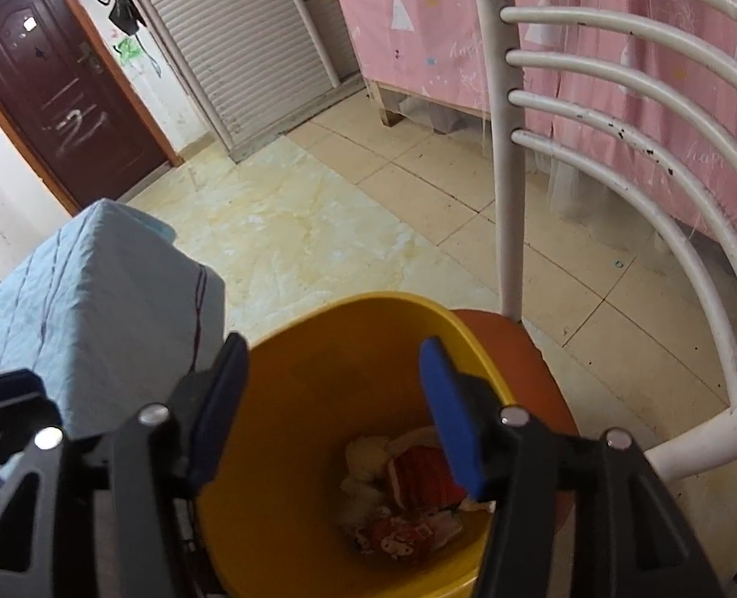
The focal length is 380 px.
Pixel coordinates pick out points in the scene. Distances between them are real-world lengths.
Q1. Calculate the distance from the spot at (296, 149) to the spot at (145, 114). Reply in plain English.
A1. 3.7 feet

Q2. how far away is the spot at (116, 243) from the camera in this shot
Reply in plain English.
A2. 0.9 feet, roughly.

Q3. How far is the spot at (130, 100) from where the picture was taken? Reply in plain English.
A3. Its depth is about 5.8 feet.

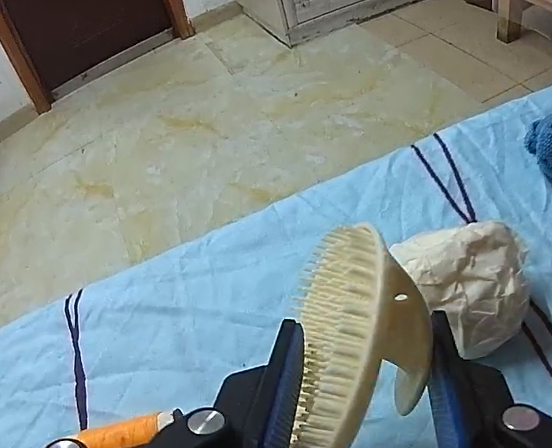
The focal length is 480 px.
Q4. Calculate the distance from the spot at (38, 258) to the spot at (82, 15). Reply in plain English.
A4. 4.1 feet

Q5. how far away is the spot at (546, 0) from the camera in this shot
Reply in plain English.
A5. 4.2 feet, roughly.

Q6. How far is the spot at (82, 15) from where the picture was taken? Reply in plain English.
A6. Its depth is about 6.7 feet.

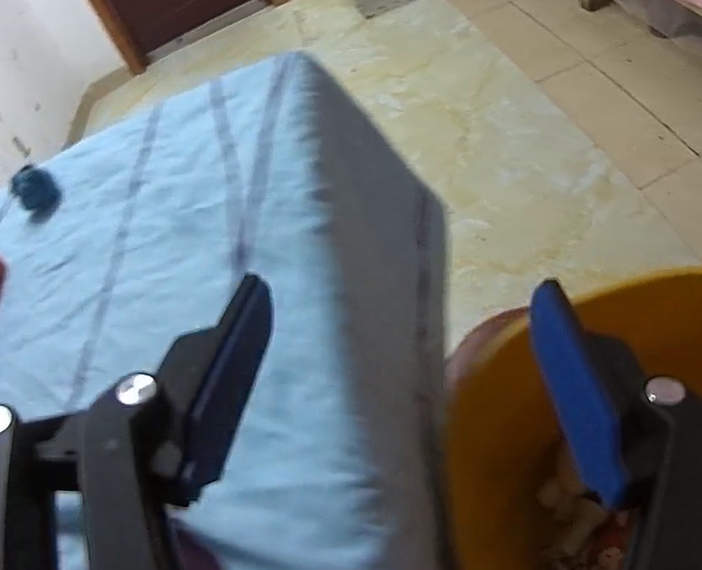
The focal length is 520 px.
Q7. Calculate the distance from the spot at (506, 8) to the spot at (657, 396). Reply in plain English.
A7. 6.1 feet

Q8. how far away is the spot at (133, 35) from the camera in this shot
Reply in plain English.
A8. 7.4 feet, roughly.

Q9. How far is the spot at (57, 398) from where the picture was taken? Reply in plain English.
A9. Its depth is about 0.7 feet.

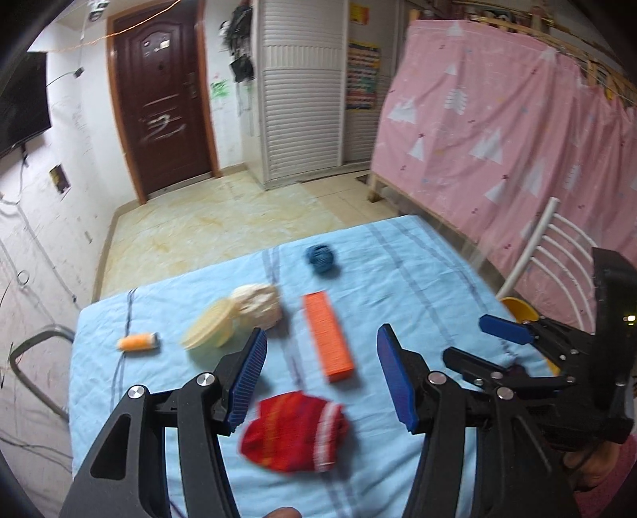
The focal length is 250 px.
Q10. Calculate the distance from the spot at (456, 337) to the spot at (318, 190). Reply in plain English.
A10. 6.3 feet

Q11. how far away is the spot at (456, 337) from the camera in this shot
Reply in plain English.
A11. 0.8 feet, roughly.

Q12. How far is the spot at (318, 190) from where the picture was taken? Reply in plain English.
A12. Its depth is about 6.5 feet.

